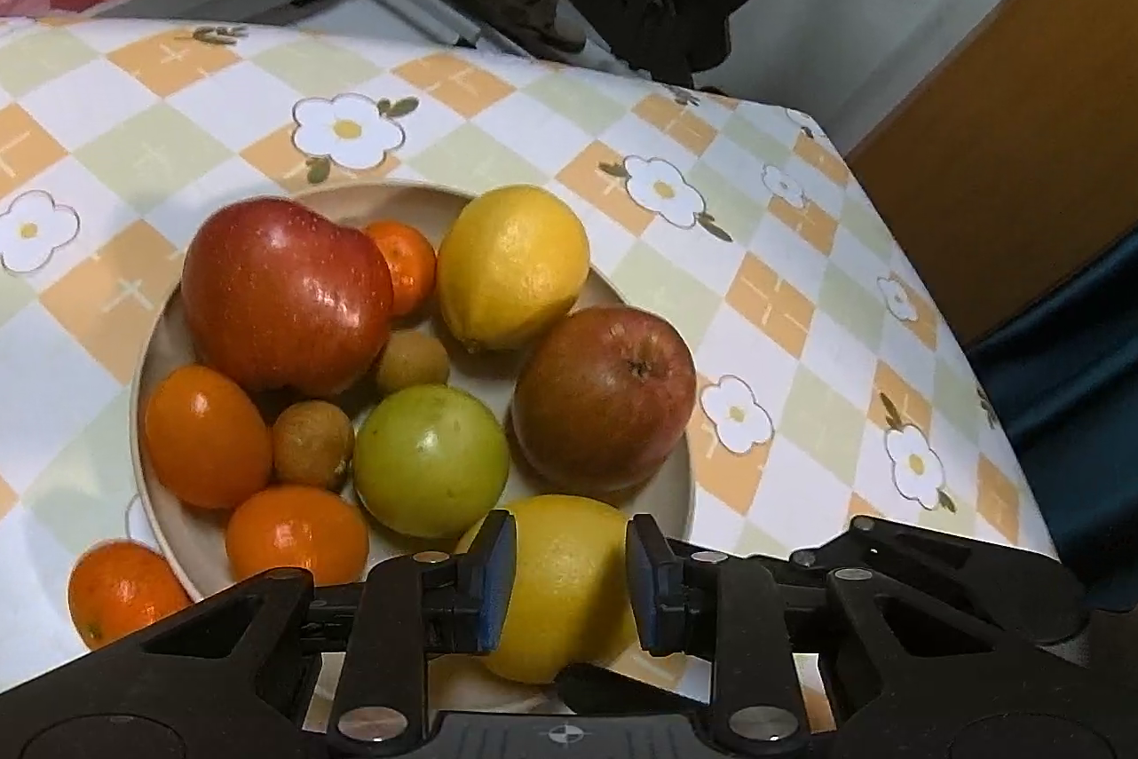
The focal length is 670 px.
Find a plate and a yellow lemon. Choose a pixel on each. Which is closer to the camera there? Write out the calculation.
Plate: pixel (193, 542), depth ≈ 16.3 cm
Yellow lemon: pixel (514, 258), depth ≈ 22.1 cm
Depths: 16.3 < 22.1
Closer to the camera: plate
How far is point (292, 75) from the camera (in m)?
0.293
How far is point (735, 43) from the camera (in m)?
1.242
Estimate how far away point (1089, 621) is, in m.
0.142
